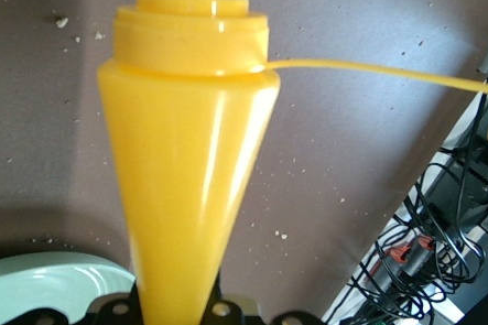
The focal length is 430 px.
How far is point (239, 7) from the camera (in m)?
0.097
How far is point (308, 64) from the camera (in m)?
0.279
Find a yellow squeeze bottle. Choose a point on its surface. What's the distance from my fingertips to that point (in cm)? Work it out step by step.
Where the fingertips would meet: pixel (183, 278), depth ≈ 16.4 cm
Yellow squeeze bottle: pixel (188, 90), depth ≈ 8.5 cm
Forward = object depth - fingertip depth = 8.5 - 16.4 = -7.9 cm
Right of the fingertips ≈ 0.6 cm
Down from the fingertips ≈ -6.6 cm
Distance = √(forward² + right² + down²) = √((-7.9)² + 0.6² + (-6.6)²) = 10.3 cm
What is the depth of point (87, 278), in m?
0.288
